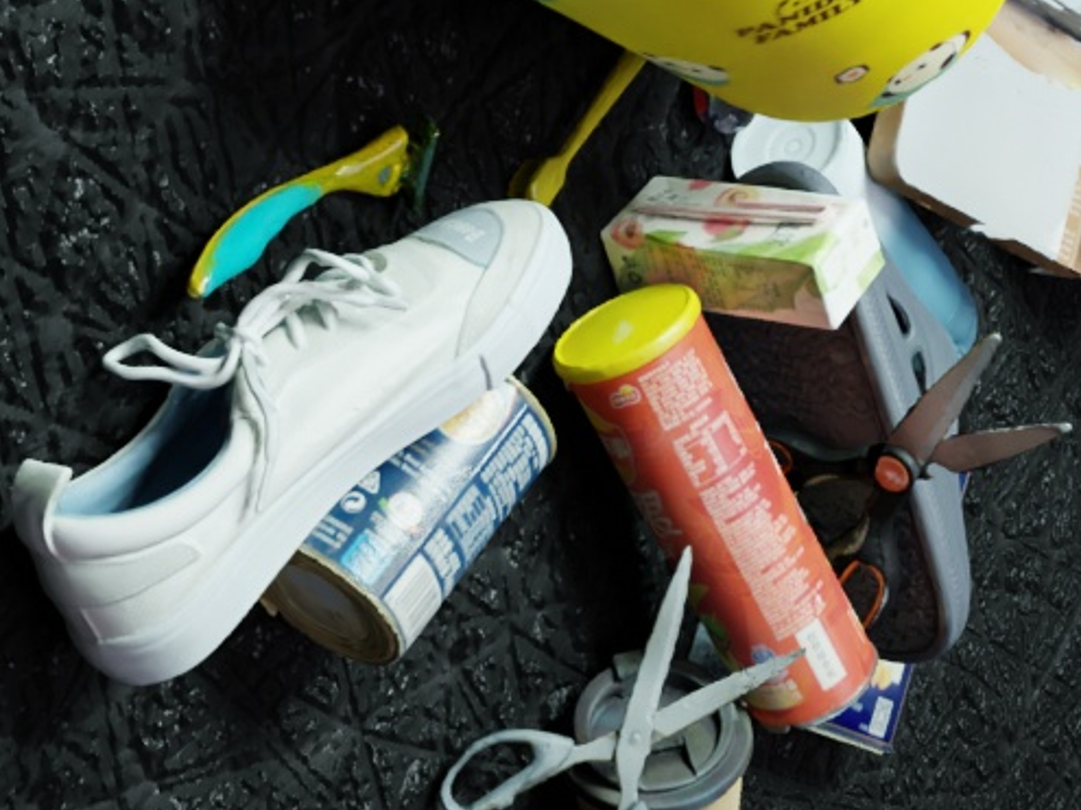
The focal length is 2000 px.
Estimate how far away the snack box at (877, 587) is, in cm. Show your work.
Edges: (851, 449), (886, 753)
Real size parallel to the image plane ≈ 17.1 cm
Size in pixels = √((886 - 851)² + (753 - 449)²) = 306 px
Depth = focal length · real size / size in pixels = 2000 · 17.1 / 306 = 111.8 cm
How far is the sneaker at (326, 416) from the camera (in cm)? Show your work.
Edges: (77, 647), (551, 208)
Real size parallel to the image plane ≈ 23.5 cm
Size in pixels = √((551 - 77)² + (647 - 208)²) = 646 px
Depth = focal length · real size / size in pixels = 2000 · 23.5 / 646 = 72.8 cm
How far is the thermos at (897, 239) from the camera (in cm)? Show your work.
Edges: (733, 134), (980, 331)
Real size parallel to the image plane ≈ 17.1 cm
Size in pixels = √((980 - 733)² + (331 - 134)²) = 316 px
Depth = focal length · real size / size in pixels = 2000 · 17.1 / 316 = 108.2 cm
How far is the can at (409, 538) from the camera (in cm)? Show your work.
Edges: (524, 384), (317, 643)
Real size parallel to the image plane ≈ 13.0 cm
Size in pixels = √((524 - 317)² + (643 - 384)²) = 332 px
Depth = focal length · real size / size in pixels = 2000 · 13.0 / 332 = 78.3 cm
